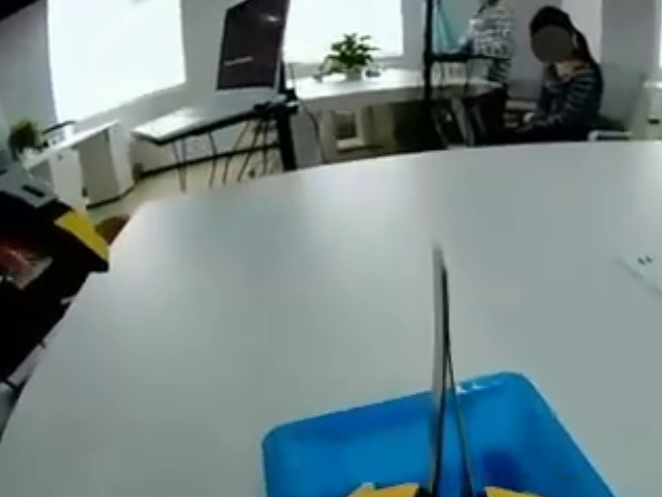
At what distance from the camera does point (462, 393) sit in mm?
183

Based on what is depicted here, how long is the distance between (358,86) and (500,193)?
2.08 meters

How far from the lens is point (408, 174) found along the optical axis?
0.67 meters

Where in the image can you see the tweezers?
(443,374)

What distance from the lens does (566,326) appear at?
28.2 centimetres

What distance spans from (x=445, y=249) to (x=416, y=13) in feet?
14.27

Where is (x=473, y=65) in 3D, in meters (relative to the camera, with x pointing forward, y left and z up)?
(2.020, -0.662, 0.941)

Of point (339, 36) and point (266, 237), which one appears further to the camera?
point (339, 36)

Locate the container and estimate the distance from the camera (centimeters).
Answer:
[328, 458], 18.2 centimeters

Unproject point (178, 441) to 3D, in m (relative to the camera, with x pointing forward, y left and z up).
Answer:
(0.246, 0.102, -0.114)

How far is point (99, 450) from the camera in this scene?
24.6 centimetres

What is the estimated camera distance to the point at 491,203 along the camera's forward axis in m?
0.51

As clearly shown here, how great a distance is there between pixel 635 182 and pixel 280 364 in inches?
22.83

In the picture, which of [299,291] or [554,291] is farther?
[299,291]

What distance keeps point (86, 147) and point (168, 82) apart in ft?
3.45

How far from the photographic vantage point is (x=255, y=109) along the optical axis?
789 mm

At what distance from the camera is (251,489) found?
8.17 inches

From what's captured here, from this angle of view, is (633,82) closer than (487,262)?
No

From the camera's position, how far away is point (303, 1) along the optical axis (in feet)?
12.68
